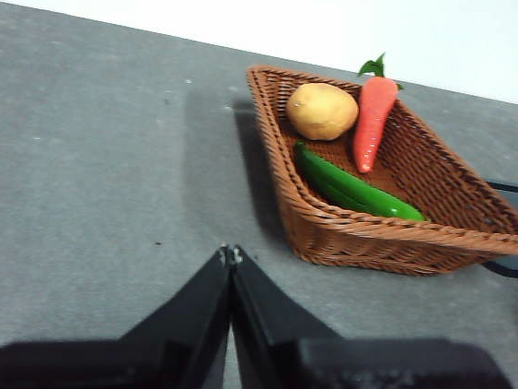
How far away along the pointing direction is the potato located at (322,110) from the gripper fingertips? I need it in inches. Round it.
13
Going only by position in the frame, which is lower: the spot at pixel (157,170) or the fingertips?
The fingertips.
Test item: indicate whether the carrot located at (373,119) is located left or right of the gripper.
right
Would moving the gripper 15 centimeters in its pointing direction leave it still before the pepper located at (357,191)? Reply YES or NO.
YES.
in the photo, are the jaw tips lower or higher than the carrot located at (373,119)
Lower.
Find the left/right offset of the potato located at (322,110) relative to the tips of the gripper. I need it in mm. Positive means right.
+96
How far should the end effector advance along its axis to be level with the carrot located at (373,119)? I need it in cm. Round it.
35
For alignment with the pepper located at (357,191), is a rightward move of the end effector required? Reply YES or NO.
YES.
